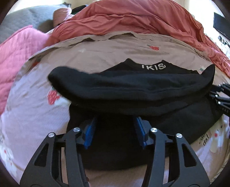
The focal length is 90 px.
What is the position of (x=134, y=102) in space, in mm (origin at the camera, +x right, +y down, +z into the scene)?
(24, 14, 108)

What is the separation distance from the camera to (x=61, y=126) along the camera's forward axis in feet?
0.435

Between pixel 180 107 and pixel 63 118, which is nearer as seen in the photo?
pixel 180 107

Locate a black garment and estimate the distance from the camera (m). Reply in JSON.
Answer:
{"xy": [129, 86], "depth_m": 0.117}

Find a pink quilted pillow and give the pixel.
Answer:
[14,57]

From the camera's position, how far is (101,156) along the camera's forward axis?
0.311ft

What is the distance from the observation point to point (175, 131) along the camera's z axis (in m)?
0.105

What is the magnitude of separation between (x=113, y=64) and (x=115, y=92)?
0.170 m

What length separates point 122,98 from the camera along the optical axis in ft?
0.340

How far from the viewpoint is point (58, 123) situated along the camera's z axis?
0.444 ft

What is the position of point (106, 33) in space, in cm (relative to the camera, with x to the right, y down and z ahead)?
(-4.5, -31.5, 40.8)

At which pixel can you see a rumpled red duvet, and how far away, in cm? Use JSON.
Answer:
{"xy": [143, 19], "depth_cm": 39.8}

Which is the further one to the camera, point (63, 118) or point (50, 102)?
point (50, 102)

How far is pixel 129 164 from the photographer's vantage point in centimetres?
8.7

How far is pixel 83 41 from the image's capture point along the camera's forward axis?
37.6cm

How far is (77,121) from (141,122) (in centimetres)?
9.0

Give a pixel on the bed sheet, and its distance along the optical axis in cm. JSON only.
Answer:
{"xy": [100, 53], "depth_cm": 29.8}

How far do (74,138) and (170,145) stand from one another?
3.46 inches

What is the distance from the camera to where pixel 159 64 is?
0.232m

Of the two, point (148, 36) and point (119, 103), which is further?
point (148, 36)

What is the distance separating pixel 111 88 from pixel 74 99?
4.7 cm
